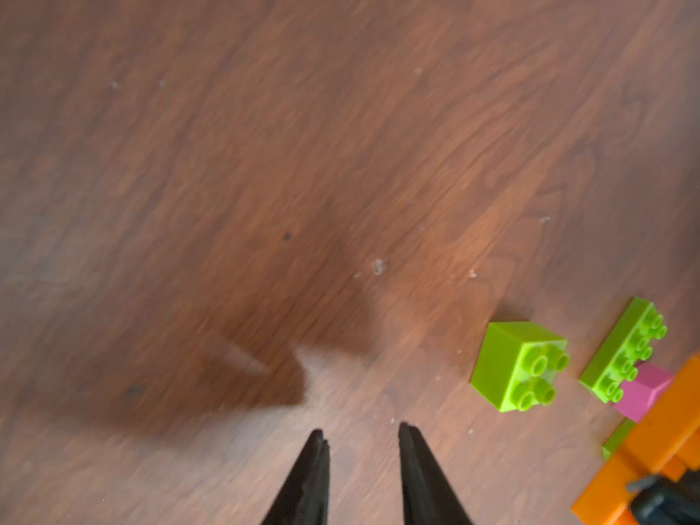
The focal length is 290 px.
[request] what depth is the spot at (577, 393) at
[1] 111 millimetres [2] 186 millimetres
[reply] [2]
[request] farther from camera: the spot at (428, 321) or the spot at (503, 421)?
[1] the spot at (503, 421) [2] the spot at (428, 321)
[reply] [1]
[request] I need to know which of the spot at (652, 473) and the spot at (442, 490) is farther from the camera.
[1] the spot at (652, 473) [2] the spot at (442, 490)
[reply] [1]
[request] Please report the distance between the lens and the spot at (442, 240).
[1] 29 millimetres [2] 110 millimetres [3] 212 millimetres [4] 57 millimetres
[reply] [2]
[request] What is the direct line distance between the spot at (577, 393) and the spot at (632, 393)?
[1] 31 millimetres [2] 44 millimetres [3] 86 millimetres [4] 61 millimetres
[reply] [4]
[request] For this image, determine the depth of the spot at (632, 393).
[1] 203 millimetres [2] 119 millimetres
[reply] [1]
